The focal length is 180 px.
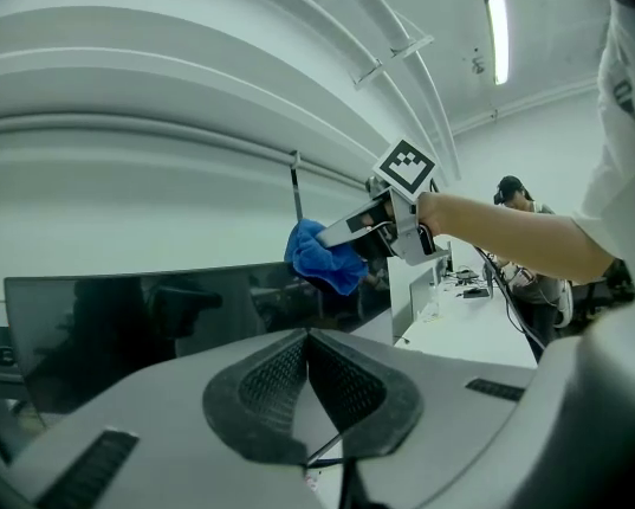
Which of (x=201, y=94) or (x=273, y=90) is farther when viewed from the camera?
(x=273, y=90)

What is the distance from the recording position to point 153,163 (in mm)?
411

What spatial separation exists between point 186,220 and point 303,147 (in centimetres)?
64.5

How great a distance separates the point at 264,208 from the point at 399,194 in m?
0.617

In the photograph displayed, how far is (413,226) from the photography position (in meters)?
0.210

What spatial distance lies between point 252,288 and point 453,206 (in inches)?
11.38

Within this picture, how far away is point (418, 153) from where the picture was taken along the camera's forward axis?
190 mm

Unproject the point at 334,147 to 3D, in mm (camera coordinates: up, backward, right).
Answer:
(562, -844, 94)

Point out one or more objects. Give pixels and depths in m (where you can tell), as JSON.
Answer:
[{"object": "person", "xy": [514, 201]}, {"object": "monitor", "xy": [159, 314], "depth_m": 0.129}]

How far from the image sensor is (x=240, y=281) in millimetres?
191

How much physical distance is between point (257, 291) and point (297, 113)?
2.582ft

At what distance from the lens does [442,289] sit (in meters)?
1.624

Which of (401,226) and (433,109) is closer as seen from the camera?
(401,226)

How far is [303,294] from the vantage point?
25.2cm

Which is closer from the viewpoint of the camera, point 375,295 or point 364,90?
point 375,295

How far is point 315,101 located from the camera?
0.709 metres

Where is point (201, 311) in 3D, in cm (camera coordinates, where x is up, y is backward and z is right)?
(-6.1, -15.8, -11.7)

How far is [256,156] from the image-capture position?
710 mm
